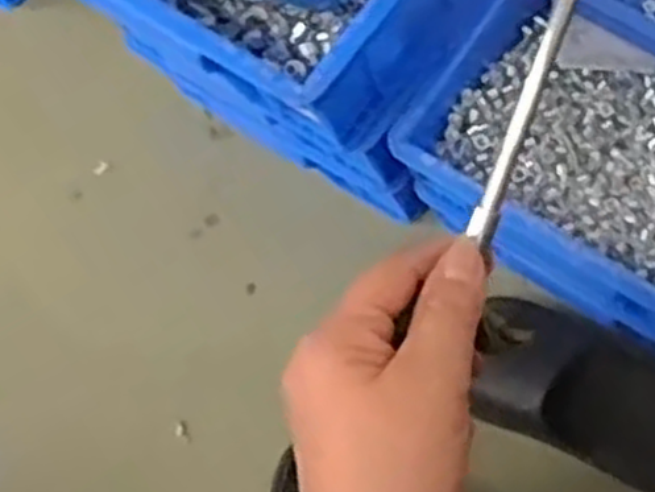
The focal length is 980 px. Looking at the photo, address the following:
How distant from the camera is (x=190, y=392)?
0.943 meters

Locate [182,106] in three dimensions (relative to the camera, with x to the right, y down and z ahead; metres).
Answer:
(-0.136, -0.140, 1.024)

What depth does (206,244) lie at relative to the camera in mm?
983

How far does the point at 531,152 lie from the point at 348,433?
47.1cm

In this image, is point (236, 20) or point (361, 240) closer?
point (236, 20)

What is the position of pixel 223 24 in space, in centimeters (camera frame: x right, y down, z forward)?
(-7.5, -16.8, 77.0)

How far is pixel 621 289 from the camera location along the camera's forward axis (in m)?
0.677

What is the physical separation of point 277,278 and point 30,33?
383mm

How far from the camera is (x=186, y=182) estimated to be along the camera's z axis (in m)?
1.008

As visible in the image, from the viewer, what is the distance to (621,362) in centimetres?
77.6

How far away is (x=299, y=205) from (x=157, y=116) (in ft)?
0.583

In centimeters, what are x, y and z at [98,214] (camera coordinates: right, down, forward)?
(-20.9, -3.4, 102.6)

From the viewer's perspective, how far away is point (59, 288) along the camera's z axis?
1017 millimetres

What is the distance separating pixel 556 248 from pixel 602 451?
185 mm

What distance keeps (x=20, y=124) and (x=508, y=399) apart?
1.889 ft

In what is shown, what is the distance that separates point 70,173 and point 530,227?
519 millimetres

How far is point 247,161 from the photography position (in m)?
0.995

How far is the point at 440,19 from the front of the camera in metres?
0.746

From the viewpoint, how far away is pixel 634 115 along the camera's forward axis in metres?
0.761
